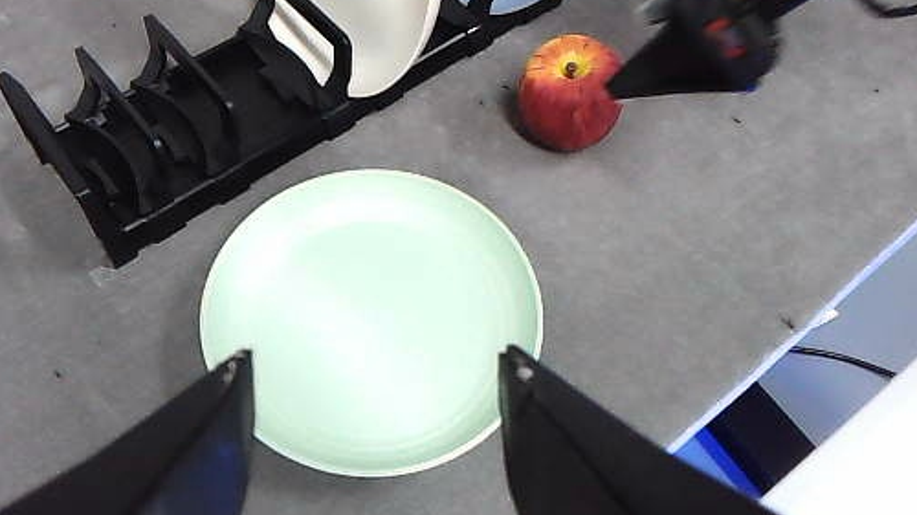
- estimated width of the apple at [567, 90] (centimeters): 6.2
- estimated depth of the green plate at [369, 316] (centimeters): 51.0
